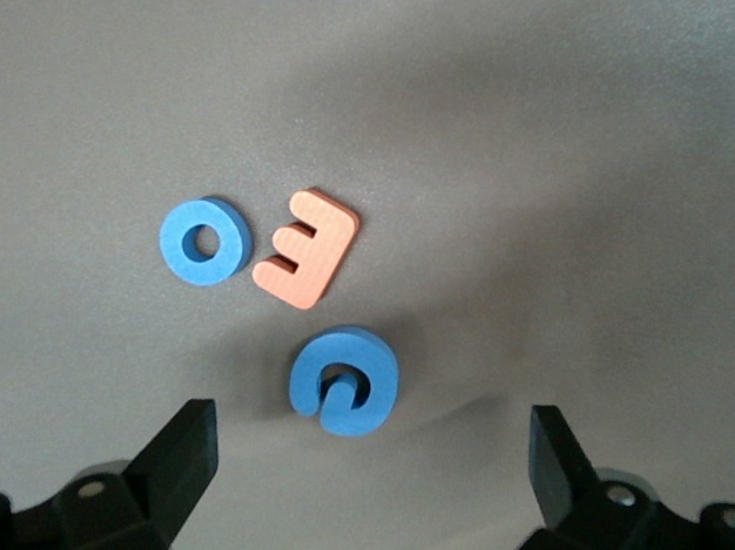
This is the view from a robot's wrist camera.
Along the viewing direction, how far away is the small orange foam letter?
152 millimetres
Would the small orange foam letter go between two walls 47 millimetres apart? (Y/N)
Y
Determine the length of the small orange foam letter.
32 millimetres
